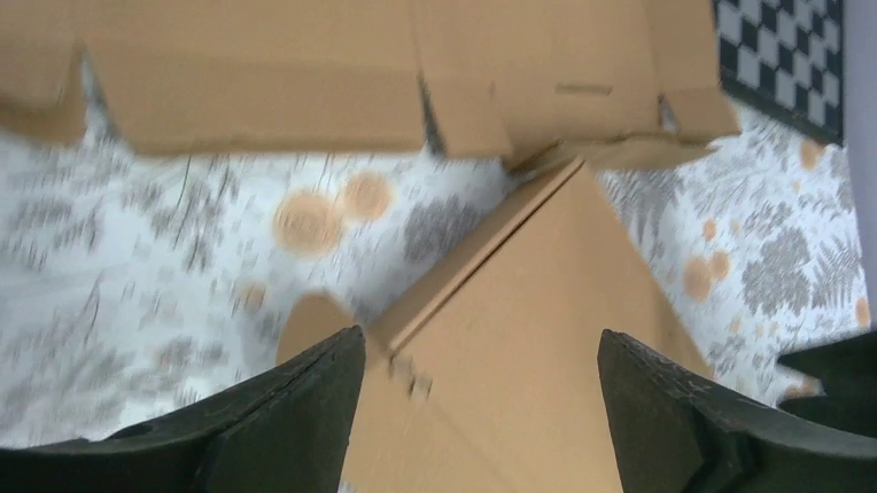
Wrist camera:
(1) As a diptych made by cutting this image in two, which panel omits the part of the floral cloth at (163, 252), right or left?
Solution: Right.
(2) Hooking the floral cloth at (163, 252) and towing it leftward across the picture would take it which way, toward the centre or away from the centre?
Solution: Away from the centre.
